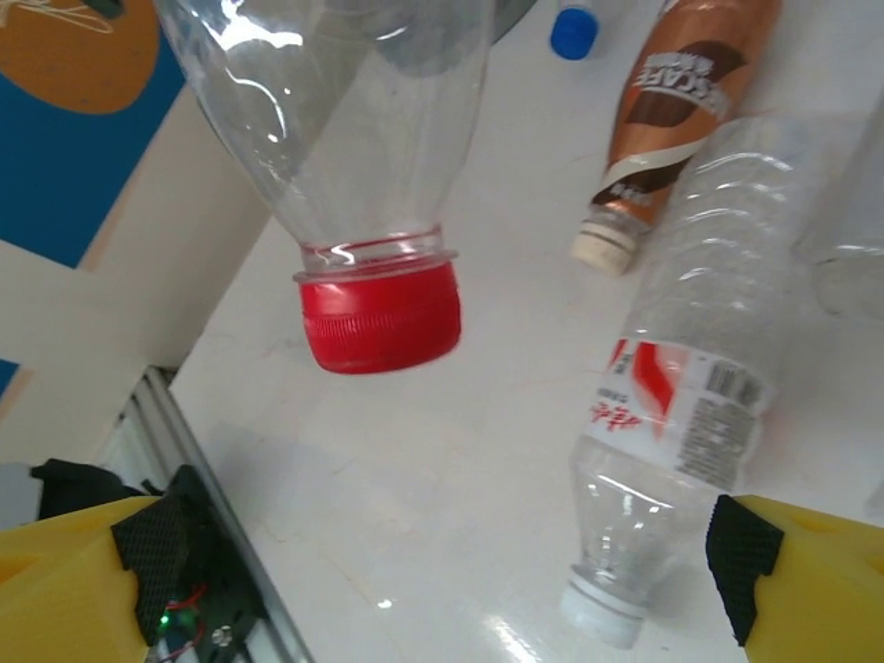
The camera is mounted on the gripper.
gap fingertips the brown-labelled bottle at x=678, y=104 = 26.1 cm
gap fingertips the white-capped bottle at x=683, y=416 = 14.0 cm
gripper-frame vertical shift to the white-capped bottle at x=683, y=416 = down by 4.6 cm
